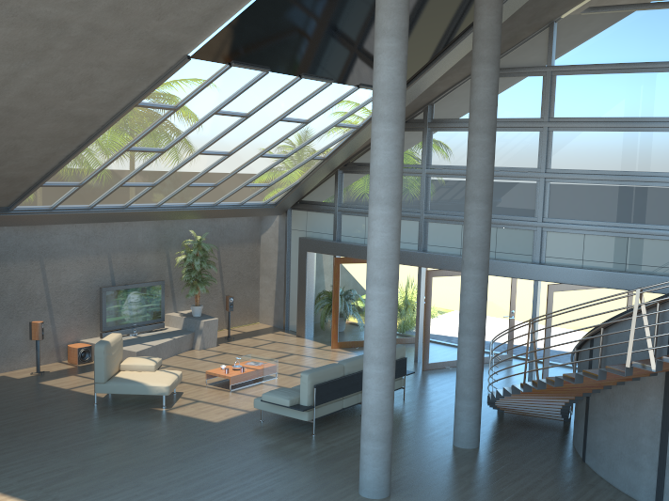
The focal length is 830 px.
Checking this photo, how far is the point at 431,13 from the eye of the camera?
488 inches

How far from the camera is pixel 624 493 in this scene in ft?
32.9

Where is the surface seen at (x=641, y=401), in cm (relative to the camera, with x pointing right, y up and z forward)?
(366, -181, 977)

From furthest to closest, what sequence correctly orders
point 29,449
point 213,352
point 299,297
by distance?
point 299,297
point 213,352
point 29,449

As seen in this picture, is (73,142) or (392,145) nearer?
(392,145)

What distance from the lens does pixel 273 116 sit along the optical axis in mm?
13968

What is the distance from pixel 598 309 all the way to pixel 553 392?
522cm

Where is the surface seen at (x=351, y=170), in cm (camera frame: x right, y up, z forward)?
(37, 170, 1782)

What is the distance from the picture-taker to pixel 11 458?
35.7 feet

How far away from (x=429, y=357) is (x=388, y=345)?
6.75m

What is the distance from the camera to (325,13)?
11.2 meters

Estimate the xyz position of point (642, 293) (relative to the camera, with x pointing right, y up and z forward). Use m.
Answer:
(3.04, -0.43, 8.10)

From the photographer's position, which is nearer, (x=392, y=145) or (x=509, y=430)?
(x=392, y=145)

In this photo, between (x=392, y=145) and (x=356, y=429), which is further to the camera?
(x=356, y=429)

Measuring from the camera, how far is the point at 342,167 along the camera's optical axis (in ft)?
59.2

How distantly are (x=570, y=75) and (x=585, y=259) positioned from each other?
3.22 metres

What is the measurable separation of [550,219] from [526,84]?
2.48 meters

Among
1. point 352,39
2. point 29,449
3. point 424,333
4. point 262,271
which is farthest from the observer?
point 262,271

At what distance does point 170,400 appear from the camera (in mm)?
13652

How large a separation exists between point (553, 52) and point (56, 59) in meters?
8.55

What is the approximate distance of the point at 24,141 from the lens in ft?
38.5

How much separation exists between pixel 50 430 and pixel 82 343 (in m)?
4.43

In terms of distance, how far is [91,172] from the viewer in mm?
13492
